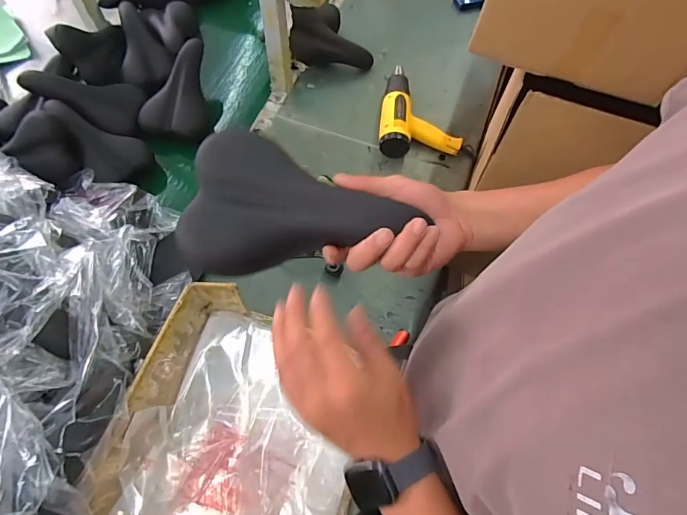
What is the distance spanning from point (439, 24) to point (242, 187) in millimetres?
1037

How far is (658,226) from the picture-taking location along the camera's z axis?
21.5 centimetres

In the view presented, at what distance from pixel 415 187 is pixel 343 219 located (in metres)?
0.09

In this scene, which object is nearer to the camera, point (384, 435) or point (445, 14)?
point (384, 435)

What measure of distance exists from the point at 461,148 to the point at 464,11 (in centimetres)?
51.8

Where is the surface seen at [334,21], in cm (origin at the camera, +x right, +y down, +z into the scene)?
(-2.3, -64.4, 115.4)

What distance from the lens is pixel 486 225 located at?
1.474 feet

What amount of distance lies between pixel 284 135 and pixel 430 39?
0.51 meters

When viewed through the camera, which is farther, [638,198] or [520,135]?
[520,135]

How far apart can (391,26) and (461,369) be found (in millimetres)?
1125

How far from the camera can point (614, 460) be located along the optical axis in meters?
0.19

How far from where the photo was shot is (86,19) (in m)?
1.14

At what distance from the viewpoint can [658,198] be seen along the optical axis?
0.731 feet

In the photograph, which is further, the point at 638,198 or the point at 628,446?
the point at 638,198

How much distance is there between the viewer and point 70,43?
1.00 m

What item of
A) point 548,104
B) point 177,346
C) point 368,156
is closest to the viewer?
point 177,346

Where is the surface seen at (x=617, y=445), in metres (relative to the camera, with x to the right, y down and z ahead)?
(0.124, 0.086, 0.192)

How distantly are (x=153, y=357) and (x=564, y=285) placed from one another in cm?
52.2

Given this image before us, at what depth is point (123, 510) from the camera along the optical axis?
0.60 m

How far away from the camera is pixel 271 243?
0.44 m

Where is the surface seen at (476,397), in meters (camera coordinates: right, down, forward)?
(0.097, 0.102, 0.308)

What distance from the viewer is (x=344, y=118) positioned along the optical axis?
1058 millimetres

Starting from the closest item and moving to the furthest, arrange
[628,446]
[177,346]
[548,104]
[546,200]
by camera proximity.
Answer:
[628,446] → [546,200] → [177,346] → [548,104]
